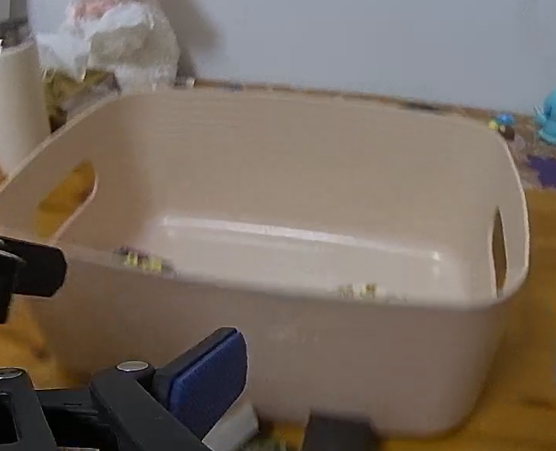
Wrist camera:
Q1. Which of the spot at x=10, y=342 or the spot at x=239, y=180 is the shorter distance from the camera?
A1. the spot at x=10, y=342

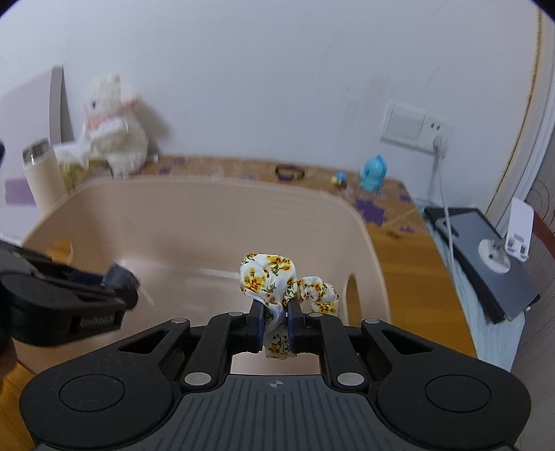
Q2. Which of the spot at x=310, y=320 or the spot at x=141, y=222 is the shorter distance from the camera?
A2. the spot at x=310, y=320

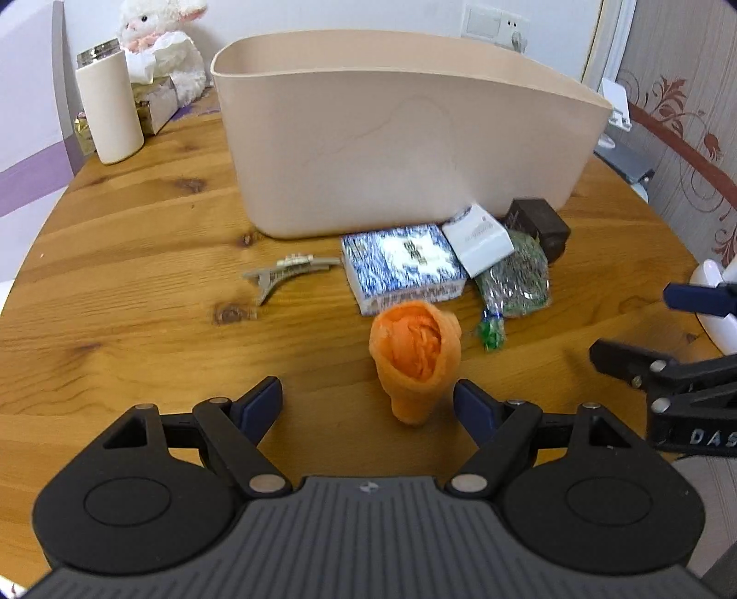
Q3. Which of the spot at x=134, y=344 or the spot at x=170, y=92 is the shorter distance from the camera?
A3. the spot at x=134, y=344

